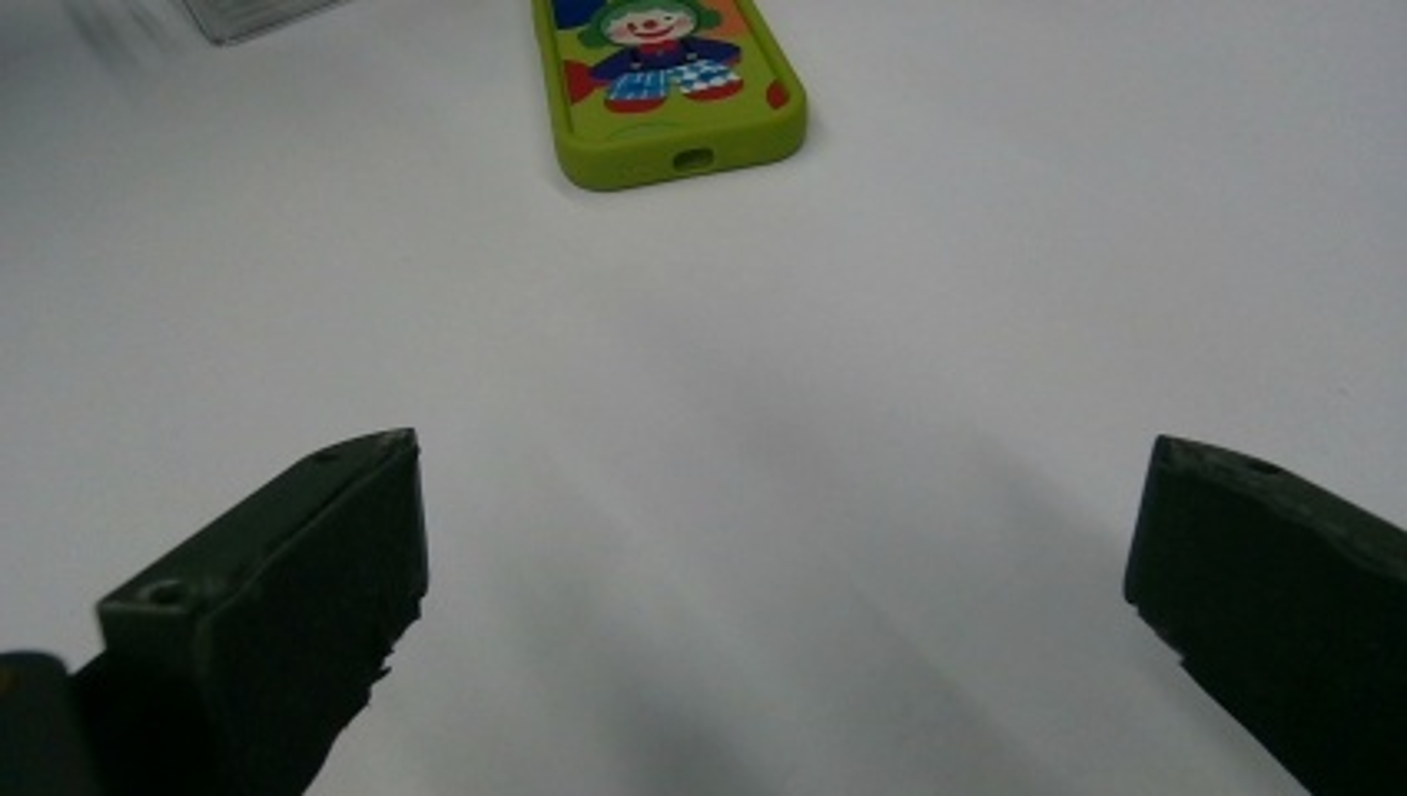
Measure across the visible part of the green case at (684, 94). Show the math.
Real size ≈ 7.7 cm
Edges: (549, 94), (804, 94)
Size in pixels = 804 - 549 = 255 px
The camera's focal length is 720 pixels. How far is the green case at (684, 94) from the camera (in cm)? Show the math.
Distance from the camera = focal length × real size / size in pixels = 720 × 7.7 / 255 = 21.7 cm
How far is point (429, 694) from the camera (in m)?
0.13
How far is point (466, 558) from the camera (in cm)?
14.3
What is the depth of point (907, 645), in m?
0.13
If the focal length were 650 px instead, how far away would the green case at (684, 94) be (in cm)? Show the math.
Distance from the camera = focal length × real size / size in pixels = 650 × 7.7 / 255 = 19.6 cm
